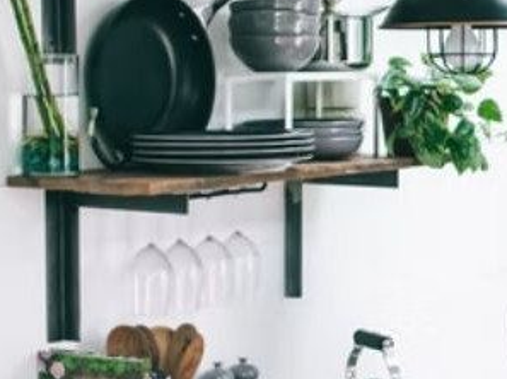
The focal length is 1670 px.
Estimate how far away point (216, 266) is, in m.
3.402
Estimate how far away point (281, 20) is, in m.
3.250
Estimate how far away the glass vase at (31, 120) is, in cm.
294.1
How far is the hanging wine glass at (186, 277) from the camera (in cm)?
333.6
